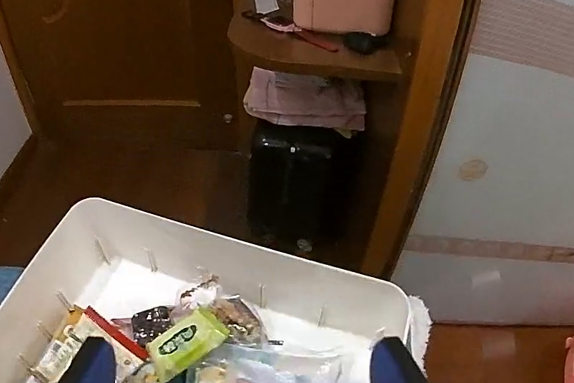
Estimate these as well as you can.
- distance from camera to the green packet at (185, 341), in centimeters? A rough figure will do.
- It's 35 centimeters away.
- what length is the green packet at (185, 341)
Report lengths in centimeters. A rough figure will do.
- 7 centimeters.
